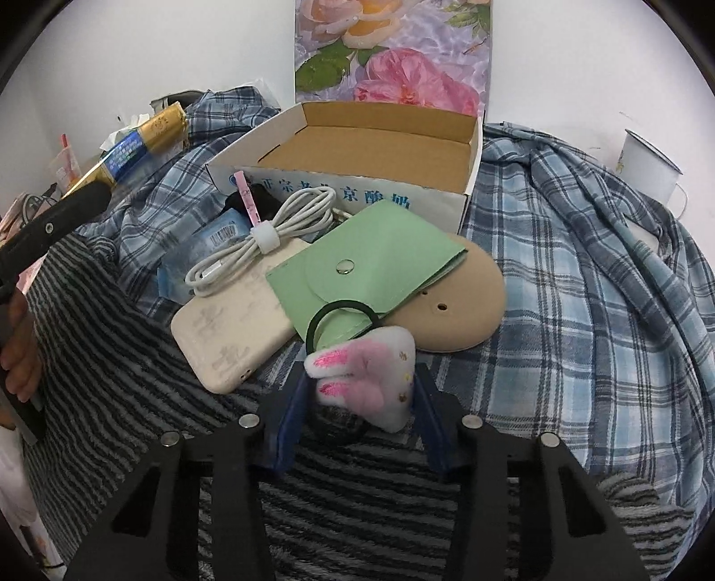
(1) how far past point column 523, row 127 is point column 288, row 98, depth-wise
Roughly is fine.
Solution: ~16 centimetres
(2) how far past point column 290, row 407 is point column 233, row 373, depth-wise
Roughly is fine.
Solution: ~4 centimetres
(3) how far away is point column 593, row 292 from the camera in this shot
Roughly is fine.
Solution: ~14 centimetres
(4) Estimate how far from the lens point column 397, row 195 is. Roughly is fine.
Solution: ~18 centimetres
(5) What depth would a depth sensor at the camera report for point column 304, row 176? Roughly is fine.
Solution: ~19 centimetres
